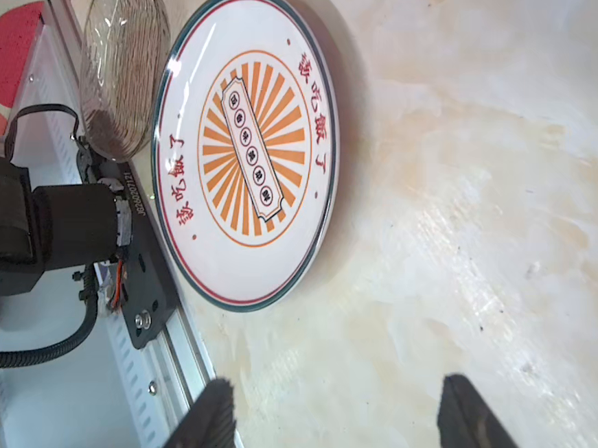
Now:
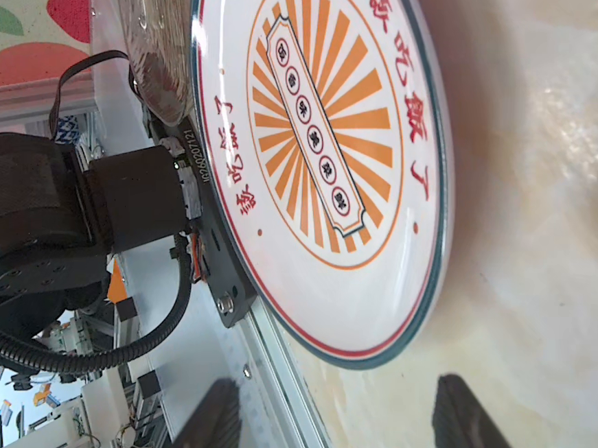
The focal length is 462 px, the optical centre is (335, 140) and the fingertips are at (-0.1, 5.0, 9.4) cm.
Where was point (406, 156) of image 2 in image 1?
[313, 154]
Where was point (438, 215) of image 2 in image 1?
[330, 182]
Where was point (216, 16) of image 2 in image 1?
[186, 76]
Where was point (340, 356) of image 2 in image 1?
[252, 303]
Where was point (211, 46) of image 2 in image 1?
[174, 98]
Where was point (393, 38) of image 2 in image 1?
[310, 85]
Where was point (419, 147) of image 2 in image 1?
[321, 145]
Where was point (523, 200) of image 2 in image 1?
[374, 171]
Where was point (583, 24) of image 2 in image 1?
[409, 81]
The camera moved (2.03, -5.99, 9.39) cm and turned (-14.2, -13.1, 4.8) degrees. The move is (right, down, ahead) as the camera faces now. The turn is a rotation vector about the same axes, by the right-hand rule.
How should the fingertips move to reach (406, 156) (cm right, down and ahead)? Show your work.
In image 1: (313, 154)
Lens distortion: small
Corrected for the turn = (313, 154) rotated by (14.2, 13.1, -4.8) degrees = (417, 34)
Disparity in y = 34 - 156 = -122 px
Pixels from centre = 34 - 140 = -106 px
Depth = (focal length * move down - pixels from centre * move ahead) / disparity = (462 * (-5.99) - (-106) * 9.39) / (-122) = (-2767.38 - (-995.34)) / (-122) = -1772.04 / (-122) = 14.5 cm
Right of the camera = (x - centre x) * depth / focal length = (406 - 335) * 14.5 / 462 = 2.2 cm
Down from the camera = (y - centre y) * depth / focal length = (156 - 140) * 14.5 / 462 = 0.5 cm
From the fingertips = (right, down, depth) - fingertips = (2.2, 0.5, 14.5) - (-0.1, 5.0, 9.4) = (2.3, -4.5, 5.1) cm
Would the fingertips close on that exact spot? no
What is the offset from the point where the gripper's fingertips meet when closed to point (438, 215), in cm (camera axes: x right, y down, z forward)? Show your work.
In image 1: (330, 182)
Lens distortion: small
Corrected for the turn = (330, 182) rotated by (14.2, 13.1, -4.8) degrees = (437, 62)
Disparity in y = 62 - 215 = -153 px
Pixels from centre = 62 - 140 = -78 px
Depth = (focal length * move down - pixels from centre * move ahead) / disparity = (462 * (-5.99) - (-78) * 9.39) / (-153) = (-2767.38 - (-732.42)) / (-153) = -2034.96 / (-153) = 13.3 cm
Right of the camera: about 3.0 cm
Down from the camera: about 2.0 cm
From the fingertips = (right, down, depth) - fingertips = (3.0, 2.0, 13.3) - (-0.1, 5.0, 9.4) = (3.1, -3.0, 3.9) cm
Would the fingertips close on that exact spot? no
